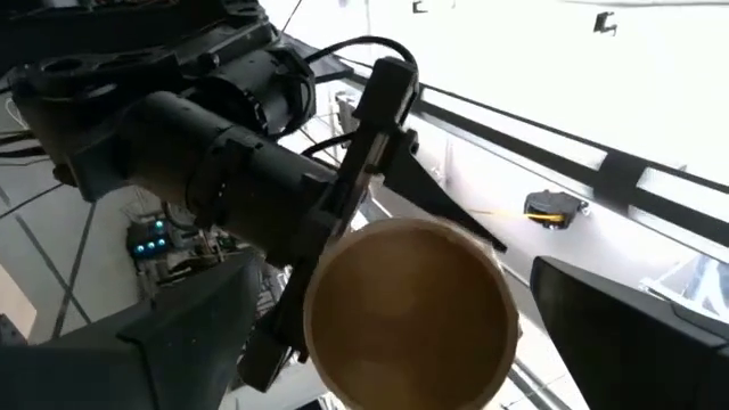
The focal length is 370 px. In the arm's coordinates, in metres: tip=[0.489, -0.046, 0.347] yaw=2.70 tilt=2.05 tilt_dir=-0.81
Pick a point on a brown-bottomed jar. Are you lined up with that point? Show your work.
Brown-bottomed jar: at (404, 306)
Going straight down, the gripper lands at: (378, 279)
Offset right in the image ≈ 0.008 m
Offset up in the image ≈ 0.006 m (measured parallel to the ground, though from here the point appears below the landing spot)
Image right, in the arm's axes = (cos(yaw), sin(yaw)) = (cos(2.70), sin(2.70)) = (-0.904, 0.427)
Image up, in the arm's axes = (-sin(yaw), cos(yaw)) = (-0.427, -0.904)
Move = offset right · image right + offset up · image up = 0.008 · (-0.904, 0.427) + 0.006 · (-0.427, -0.904) = (-0.010, -0.002) m
Target = tip + move = (0.489, -0.046) + (-0.010, -0.002) = (0.479, -0.048) m
Length of the move = √((-0.010)² + (-0.002)²) = 0.010 m
Lined up (within 0.02 m)? 0.010 < 0.02, so yes
